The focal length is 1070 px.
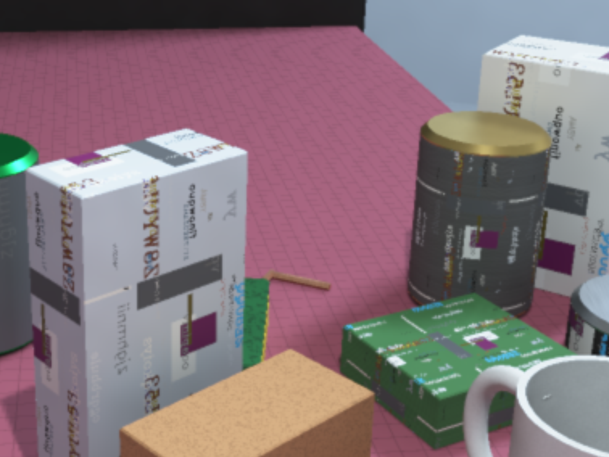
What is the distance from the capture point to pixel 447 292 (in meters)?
0.643

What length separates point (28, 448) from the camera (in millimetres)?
508

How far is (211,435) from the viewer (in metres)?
0.407

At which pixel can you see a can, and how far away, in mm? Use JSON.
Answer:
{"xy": [479, 208], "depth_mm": 618}

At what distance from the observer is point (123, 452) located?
410 mm

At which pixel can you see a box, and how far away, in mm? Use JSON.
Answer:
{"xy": [440, 362], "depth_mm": 548}

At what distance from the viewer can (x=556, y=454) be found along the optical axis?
0.382 m

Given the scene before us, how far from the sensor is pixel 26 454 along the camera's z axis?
1.651 feet

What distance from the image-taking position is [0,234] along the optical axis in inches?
21.73

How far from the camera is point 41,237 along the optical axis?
41.6cm

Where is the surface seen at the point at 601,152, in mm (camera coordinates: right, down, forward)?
(171, -45, 647)

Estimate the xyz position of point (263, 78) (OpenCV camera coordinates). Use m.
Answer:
(-0.043, -0.160, 1.135)
